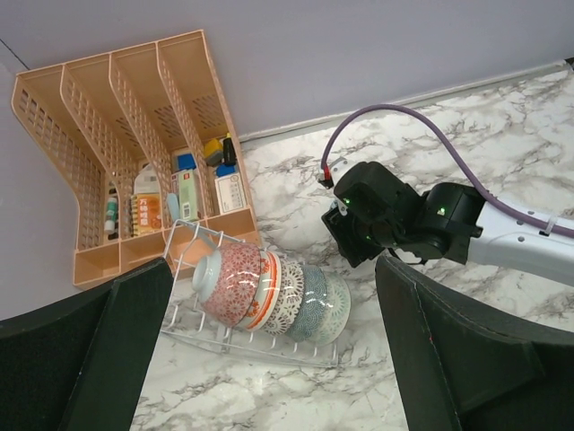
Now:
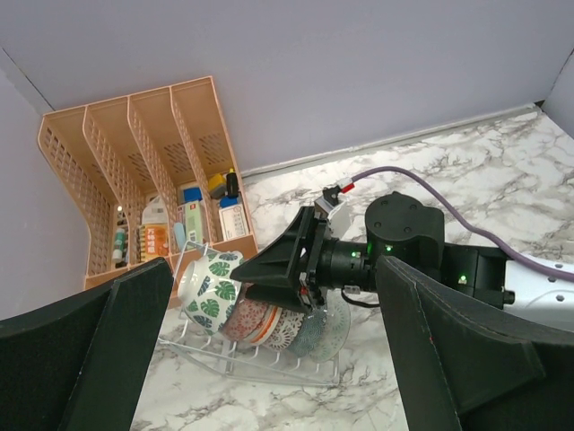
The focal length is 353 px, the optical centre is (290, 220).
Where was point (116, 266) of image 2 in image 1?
[108, 237]
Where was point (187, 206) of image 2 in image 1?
[181, 175]
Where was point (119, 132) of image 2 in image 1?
[104, 94]
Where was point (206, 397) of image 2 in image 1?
[202, 374]
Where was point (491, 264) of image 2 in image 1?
moved
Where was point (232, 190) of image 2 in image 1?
[229, 157]
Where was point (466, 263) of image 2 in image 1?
moved
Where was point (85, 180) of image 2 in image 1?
[71, 147]
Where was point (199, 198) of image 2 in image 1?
[193, 167]
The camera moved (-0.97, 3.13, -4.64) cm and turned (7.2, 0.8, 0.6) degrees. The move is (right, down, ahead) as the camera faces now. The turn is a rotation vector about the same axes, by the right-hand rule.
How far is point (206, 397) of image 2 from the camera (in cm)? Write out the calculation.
Same point in image 1: (202, 374)
Lens distortion: small
Corrected for the turn = (202, 374) rotated by (-7.2, -0.8, -0.6) degrees = (193, 432)
Shift in y = 432 - 397 = 35 px
Pixels from centre = 432 - 220 = 212 px
Depth = (focal length * move down - pixels from centre * move ahead) / shift = (353 * 3.13 - 212 * (-4.64)) / 35 = (1104.89 - (-983.68)) / 35 = 2088.57 / 35 = 59.7 cm
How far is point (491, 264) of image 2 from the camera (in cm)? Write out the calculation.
Same point in image 1: it moved, so can't triangulate
Estimated depth ≈ 33.9 cm
